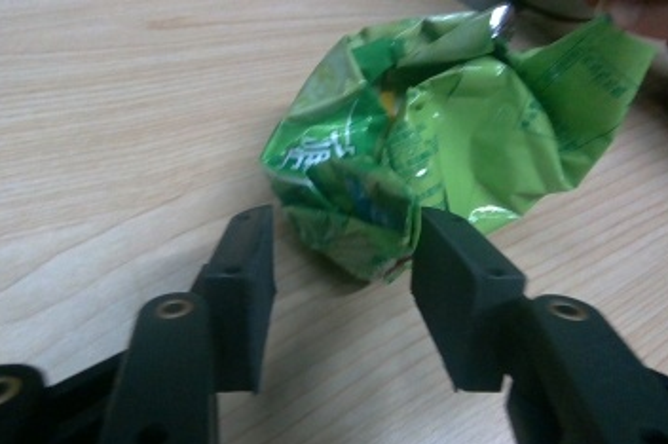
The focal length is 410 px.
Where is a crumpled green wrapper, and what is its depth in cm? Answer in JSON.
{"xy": [437, 143], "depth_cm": 10.1}
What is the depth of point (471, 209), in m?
0.107
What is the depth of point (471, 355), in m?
0.076
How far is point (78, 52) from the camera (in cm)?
16.7
